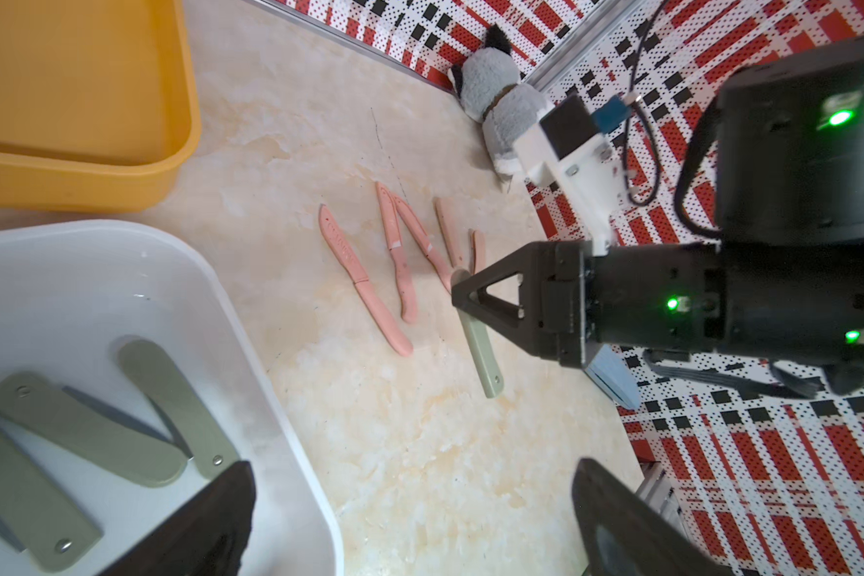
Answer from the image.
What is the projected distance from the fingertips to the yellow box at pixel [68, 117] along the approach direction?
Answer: 20.2 cm
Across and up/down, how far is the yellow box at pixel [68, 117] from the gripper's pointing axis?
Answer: left: 24.7 cm, then up: 8.4 cm
